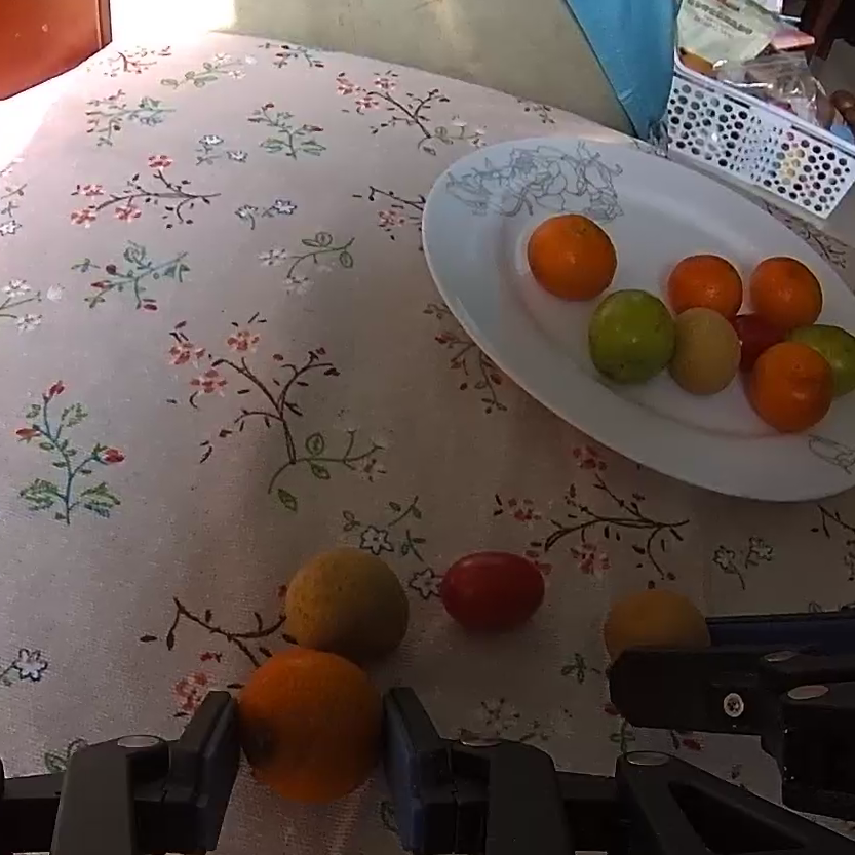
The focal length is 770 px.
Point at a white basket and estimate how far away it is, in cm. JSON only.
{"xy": [739, 137], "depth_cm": 99.3}
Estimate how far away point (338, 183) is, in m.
0.302
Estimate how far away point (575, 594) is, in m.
0.202
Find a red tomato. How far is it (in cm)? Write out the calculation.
Location: (489, 591)
Edge pixels: (492, 551), (492, 631)
Span in pixels = 631 − 551 = 80 px
Physical span ≈ 2.0 cm
Depth = focal length × physical span / span in pixels = 770 × 2.0 / 80 = 19.2 cm
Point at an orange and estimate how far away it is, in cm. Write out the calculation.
Location: (312, 715)
Edge pixels: (309, 650), (309, 801)
Span in pixels = 801 − 650 = 151 px
Physical span ≈ 3.0 cm
Depth = focal length × physical span / span in pixels = 770 × 3.0 / 151 = 15.3 cm
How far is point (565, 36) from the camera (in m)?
0.318
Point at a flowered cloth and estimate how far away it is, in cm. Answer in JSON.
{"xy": [9, 489], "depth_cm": 20.8}
